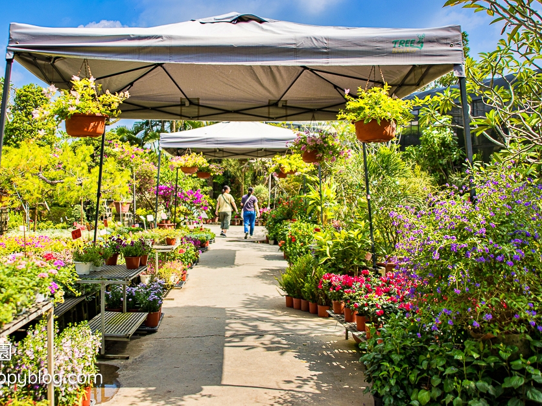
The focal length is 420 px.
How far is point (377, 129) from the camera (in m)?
3.506
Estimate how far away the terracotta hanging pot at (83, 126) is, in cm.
349.6
